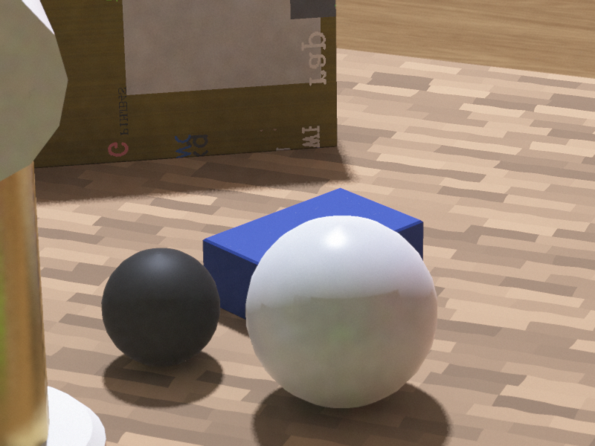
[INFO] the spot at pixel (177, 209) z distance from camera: 1046 mm
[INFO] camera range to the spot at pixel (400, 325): 851 mm
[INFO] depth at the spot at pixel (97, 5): 1064 mm
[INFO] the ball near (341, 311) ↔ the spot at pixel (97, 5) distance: 270 mm
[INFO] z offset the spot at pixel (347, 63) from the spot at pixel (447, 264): 212 mm
